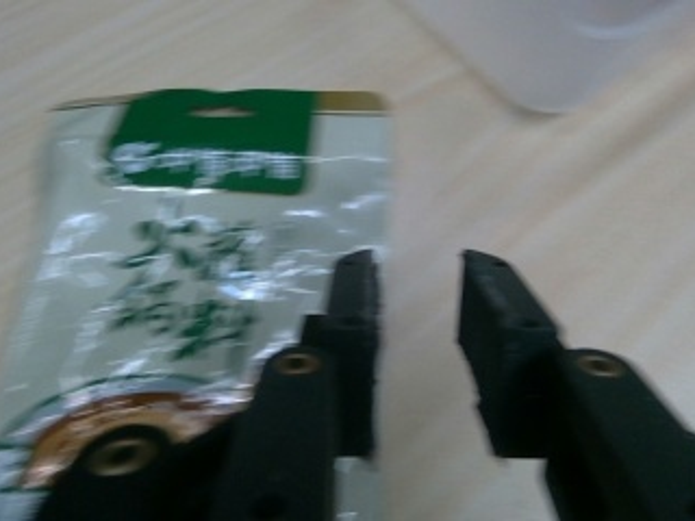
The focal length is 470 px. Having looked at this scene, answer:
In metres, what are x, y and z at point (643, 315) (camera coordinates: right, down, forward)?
(0.103, 0.019, 0.156)

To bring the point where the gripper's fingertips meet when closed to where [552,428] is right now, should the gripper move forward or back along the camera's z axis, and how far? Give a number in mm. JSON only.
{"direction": "back", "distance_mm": 41}

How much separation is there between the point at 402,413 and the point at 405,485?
21 millimetres

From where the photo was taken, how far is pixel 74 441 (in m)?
0.13

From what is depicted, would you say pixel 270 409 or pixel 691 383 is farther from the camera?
pixel 691 383

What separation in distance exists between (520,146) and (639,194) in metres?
0.05

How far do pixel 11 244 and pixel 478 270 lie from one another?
171 mm

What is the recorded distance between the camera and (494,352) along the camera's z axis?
0.08 m

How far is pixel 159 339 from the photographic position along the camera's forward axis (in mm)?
150

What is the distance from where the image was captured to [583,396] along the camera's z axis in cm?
6.1

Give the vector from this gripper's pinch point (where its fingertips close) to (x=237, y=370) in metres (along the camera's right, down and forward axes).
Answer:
(-0.051, 0.026, 0.035)

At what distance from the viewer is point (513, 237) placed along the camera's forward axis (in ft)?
0.55

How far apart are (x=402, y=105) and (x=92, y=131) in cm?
12.0

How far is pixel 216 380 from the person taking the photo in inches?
5.72

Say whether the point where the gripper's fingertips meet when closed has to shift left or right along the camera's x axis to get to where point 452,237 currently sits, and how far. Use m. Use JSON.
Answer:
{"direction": "right", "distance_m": 0.022}

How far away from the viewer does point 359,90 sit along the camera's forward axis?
0.19 metres

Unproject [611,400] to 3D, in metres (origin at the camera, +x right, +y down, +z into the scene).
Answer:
(0.035, 0.019, 0.060)

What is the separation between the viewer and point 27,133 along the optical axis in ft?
0.64

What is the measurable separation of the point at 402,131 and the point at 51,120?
5.55 inches

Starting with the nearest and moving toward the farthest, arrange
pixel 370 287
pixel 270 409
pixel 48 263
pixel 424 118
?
pixel 270 409, pixel 370 287, pixel 48 263, pixel 424 118

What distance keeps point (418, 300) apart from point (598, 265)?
67mm

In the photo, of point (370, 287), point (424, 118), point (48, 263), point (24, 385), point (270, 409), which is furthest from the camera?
point (424, 118)

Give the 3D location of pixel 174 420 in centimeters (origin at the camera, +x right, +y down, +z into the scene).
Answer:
(-4.9, 4.6, 13.8)

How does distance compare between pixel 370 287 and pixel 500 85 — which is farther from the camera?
pixel 500 85

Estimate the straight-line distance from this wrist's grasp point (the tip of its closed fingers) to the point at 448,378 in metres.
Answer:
0.05

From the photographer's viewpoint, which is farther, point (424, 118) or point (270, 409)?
point (424, 118)

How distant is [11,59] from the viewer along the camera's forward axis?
211 mm
